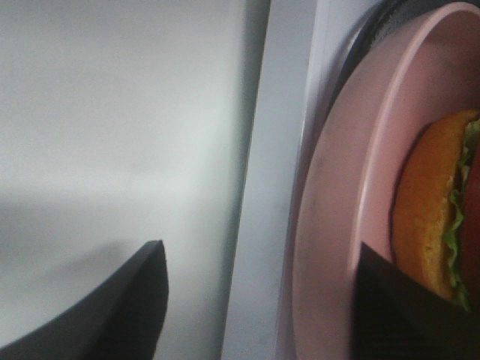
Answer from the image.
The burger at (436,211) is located 11.4 centimetres from the end effector's fingertips.
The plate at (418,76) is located 13.2 centimetres from the end effector's fingertips.
